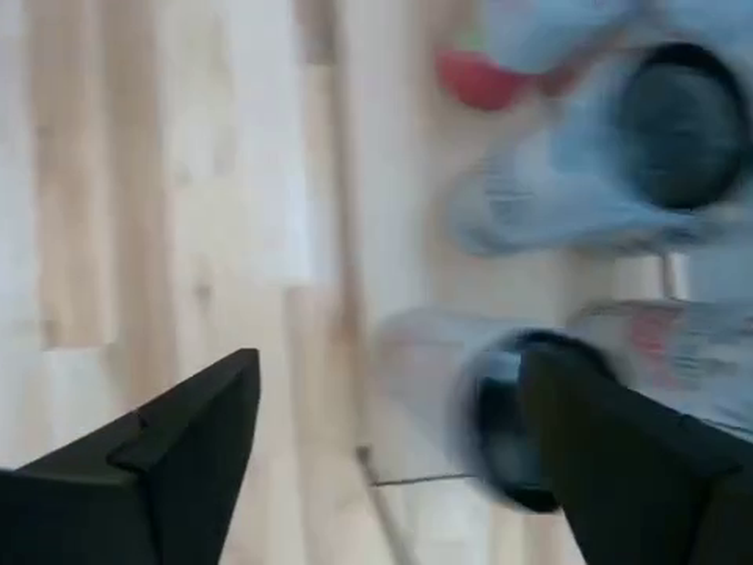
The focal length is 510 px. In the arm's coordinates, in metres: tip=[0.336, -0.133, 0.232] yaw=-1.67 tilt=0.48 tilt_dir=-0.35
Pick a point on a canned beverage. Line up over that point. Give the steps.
Canned beverage: at (731, 361)
Where the gripper would land: (323, 350)
Error right in the picture ≈ 0.148 m
Error up in the picture ≈ -0.001 m
Picture right, in the arm's axes = (cos(yaw), sin(yaw)) = (cos(-1.67), sin(-1.67)) = (-0.099, -0.995)
Picture up, in the arm's axes = (-sin(yaw), cos(yaw)) = (0.995, -0.099)
Move = error right × picture right + error up × picture up = 0.148 × (-0.099, -0.995) + (-0.001) × (0.995, -0.099) = (-0.016, -0.147) m
Goal = tip + move = (0.336, -0.133) + (-0.016, -0.147) = (0.320, -0.280) m
Length of the move = √((-0.016)² + (-0.147)²) = 0.148 m
Already lined up (within 0.02 m)? 0.148 ≥ 0.02, so no
